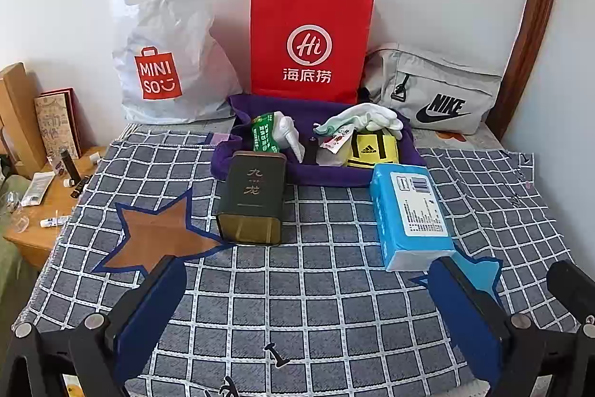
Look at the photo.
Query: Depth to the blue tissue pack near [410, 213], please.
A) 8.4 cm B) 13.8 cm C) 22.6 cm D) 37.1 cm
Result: D
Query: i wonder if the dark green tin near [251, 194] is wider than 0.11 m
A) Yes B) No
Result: B
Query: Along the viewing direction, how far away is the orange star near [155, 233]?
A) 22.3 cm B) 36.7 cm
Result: B
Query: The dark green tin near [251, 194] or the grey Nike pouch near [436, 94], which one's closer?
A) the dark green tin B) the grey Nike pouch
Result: A
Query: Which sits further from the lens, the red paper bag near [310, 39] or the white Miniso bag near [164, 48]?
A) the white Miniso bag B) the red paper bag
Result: B
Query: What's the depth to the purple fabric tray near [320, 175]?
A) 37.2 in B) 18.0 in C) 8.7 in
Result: B
